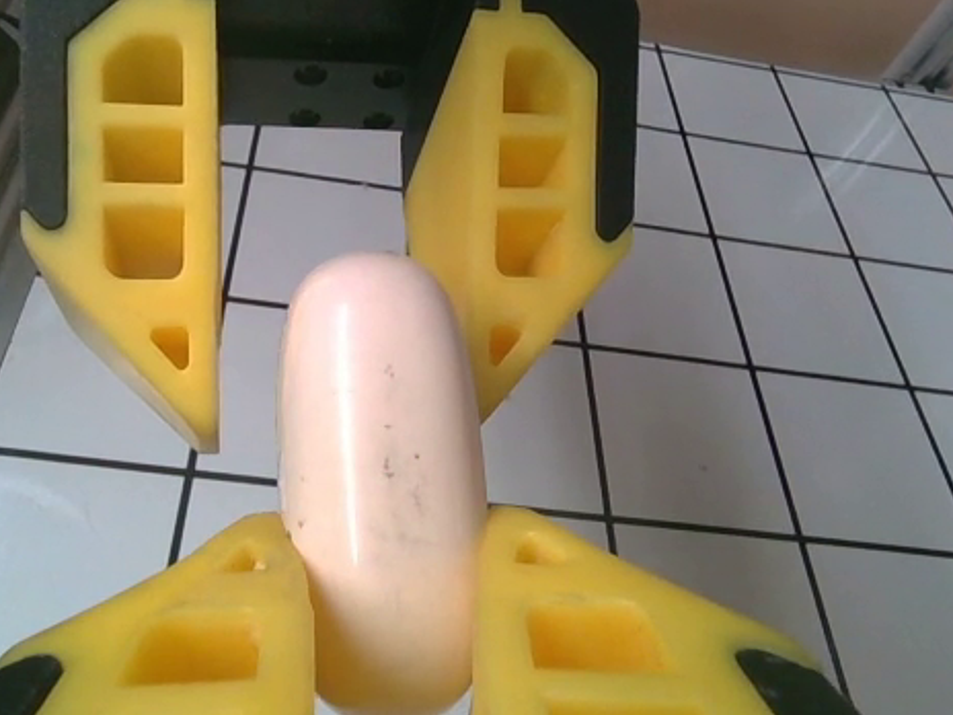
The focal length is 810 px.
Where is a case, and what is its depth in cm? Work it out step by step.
Pixel: (383, 465)
Opposite edges: (280, 491), (485, 486)
Apparent span = sqrt((485 - 280)**2 + (491 - 486)**2) = 205 px
Physical span ~ 2.2 cm
Depth = focal length * physical span / apparent span = 810 * 2.2 / 205 = 8.7 cm
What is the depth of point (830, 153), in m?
0.60
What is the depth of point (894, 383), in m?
0.47
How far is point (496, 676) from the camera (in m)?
0.06
